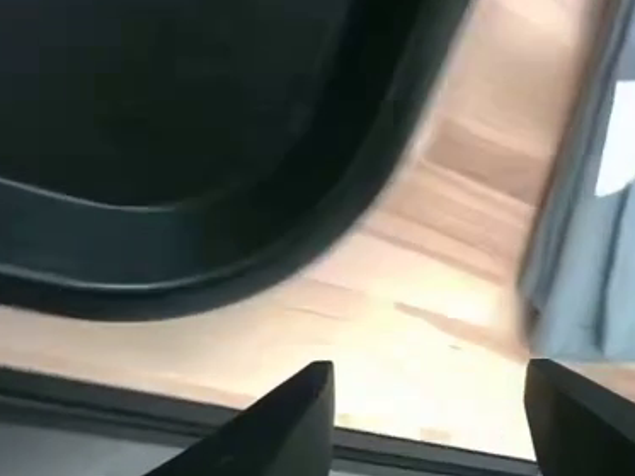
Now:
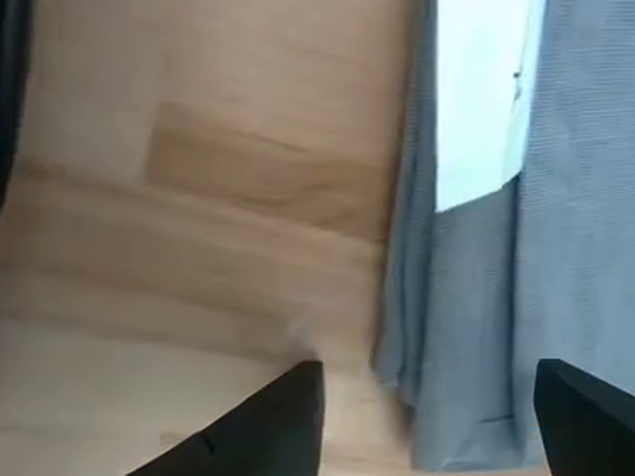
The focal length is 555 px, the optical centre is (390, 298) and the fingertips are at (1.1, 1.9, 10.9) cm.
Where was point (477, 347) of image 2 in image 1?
[585, 278]
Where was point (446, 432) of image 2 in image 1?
[558, 330]
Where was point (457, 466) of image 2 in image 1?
[558, 353]
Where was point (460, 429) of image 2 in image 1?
[566, 329]
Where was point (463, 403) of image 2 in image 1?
[570, 313]
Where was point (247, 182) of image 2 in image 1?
[474, 164]
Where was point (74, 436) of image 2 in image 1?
[352, 294]
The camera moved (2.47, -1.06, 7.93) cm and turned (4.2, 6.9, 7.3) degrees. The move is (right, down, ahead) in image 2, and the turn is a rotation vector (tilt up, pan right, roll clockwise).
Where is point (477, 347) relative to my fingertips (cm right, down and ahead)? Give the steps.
In image 1: (585, 278)
Lens distortion: small
Without the rotation = (585, 278) rotated by (-4.2, -6.9, -7.3) degrees = (511, 299)
Disparity in y = 299 - 347 = -48 px
Pixels from centre = 299 - 298 = 1 px
Depth = (focal length × move down - pixels from centre × move ahead) / disparity = (555 × (-1.06) - 1 × 7.93) / (-48) = (-588.3 - 7.93) / (-48) = -596.23 / (-48) = 12.4 cm
Right of the camera = (x - centre x) × depth / focal length = (477 - 390) × 12.4 / 555 = 1.9 cm
Down from the camera = (y - centre y) × depth / focal length = (347 - 298) × 12.4 / 555 = 1.1 cm
From the fingertips = (right, down, depth) - fingertips = (1.9, 1.1, 12.4) - (1.1, 1.9, 10.9) = (0.8, -0.8, 1.5) cm
Is that point where the fingertips would close? no
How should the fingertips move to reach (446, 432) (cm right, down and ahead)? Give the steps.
In image 1: (558, 330)
Lens distortion: small
Without the rotation = (558, 330) rotated by (-4.2, -6.9, -7.3) degrees = (493, 352)
Disparity in y = 352 - 432 = -80 px
Pixels from centre = 352 - 298 = 54 px
Depth = (focal length × move down - pixels from centre × move ahead) / disparity = (555 × (-1.06) - 54 × 7.93) / (-80) = (-588.3 - 428.22) / (-80) = -1016.52 / (-80) = 12.7 cm
Right of the camera = (x - centre x) × depth / focal length = (446 - 390) × 12.7 / 555 = 1.3 cm
Down from the camera = (y - centre y) × depth / focal length = (432 - 298) × 12.7 / 555 = 3.1 cm
From the fingertips = (right, down, depth) - fingertips = (1.3, 3.1, 12.7) - (1.1, 1.9, 10.9) = (0.2, 1.2, 1.8) cm
Is that point where the fingertips would close? no
